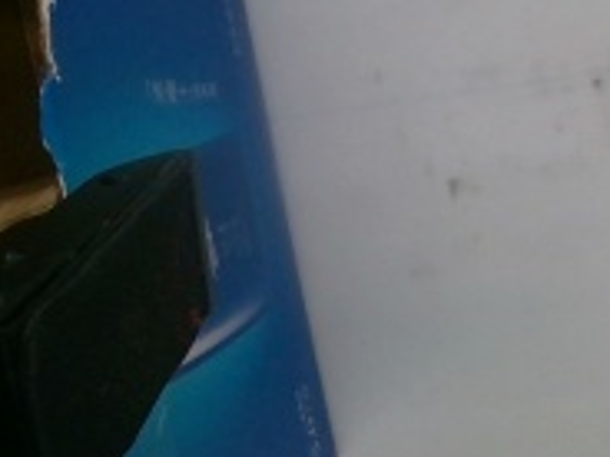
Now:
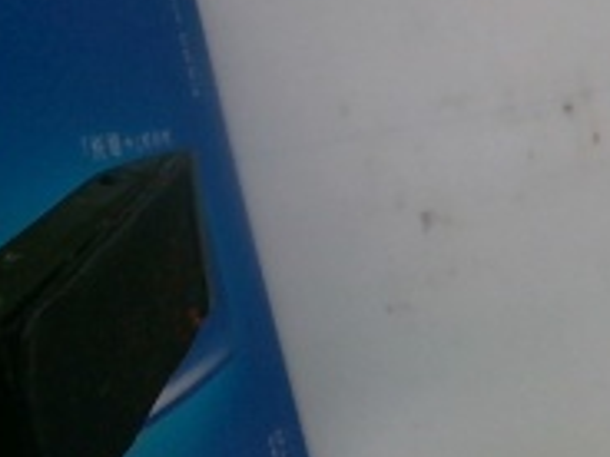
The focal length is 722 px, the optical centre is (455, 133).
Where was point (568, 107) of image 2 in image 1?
[597, 82]
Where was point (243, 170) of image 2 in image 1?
[276, 132]
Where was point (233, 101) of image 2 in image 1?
[269, 63]
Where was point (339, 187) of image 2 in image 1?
[370, 151]
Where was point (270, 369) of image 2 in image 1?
[296, 326]
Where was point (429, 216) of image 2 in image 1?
[457, 184]
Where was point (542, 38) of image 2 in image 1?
[575, 13]
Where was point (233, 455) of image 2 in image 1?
[267, 403]
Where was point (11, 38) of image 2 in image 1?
out of view
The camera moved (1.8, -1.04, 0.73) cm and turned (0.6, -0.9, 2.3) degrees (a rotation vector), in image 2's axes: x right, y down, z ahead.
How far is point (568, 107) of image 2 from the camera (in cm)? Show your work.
In image 1: (597, 82)
Lens distortion: small
Corrected for the turn = (597, 82) rotated by (-0.6, 0.9, -2.3) degrees = (607, 84)
Shift in x = 607 - 568 = 39 px
Pixels from centre = 607 - 455 = 152 px
Depth = (focal length × move right - pixels from centre × move ahead) / shift = (722 × 1.8 - 152 × 0.73) / 39 = (1299.6 - 110.96) / 39 = 1188.64 / 39 = 30.5 cm
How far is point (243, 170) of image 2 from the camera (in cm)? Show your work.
In image 1: (276, 132)
Lens distortion: small
Corrected for the turn = (276, 132) rotated by (-0.6, 0.9, -2.3) degrees = (288, 146)
Shift in x = 288 - 243 = 45 px
Pixels from centre = 288 - 455 = -167 px
Depth = (focal length × move right - pixels from centre × move ahead) / shift = (722 × 1.8 - (-167) × 0.73) / 45 = (1299.6 - (-121.91)) / 45 = 1421.51 / 45 = 31.6 cm
